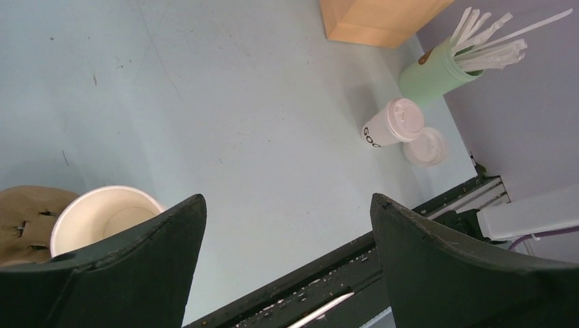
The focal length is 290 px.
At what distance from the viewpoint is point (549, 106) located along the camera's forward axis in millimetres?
657

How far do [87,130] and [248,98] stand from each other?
0.28 meters

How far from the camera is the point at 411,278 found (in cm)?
10.0

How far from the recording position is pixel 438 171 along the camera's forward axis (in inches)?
28.76

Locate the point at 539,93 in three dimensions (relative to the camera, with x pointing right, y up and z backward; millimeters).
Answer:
(570, 165, -668)

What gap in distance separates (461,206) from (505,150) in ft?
0.67

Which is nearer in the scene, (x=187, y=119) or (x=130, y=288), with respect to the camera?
(x=130, y=288)

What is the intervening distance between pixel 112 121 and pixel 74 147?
0.07 metres

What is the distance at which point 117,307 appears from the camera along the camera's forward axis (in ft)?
0.24

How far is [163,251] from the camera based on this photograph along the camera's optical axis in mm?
99

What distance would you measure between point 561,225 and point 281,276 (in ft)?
1.45

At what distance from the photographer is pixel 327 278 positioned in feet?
1.85

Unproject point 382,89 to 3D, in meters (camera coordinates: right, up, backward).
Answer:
(0.224, 0.188, -0.722)

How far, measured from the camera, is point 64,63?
0.49 meters

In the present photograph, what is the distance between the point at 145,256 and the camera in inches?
3.45

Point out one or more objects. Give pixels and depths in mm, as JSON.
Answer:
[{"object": "cup", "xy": [392, 123], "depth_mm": 558}]

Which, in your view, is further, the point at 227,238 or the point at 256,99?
the point at 256,99

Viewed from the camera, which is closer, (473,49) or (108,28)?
(108,28)
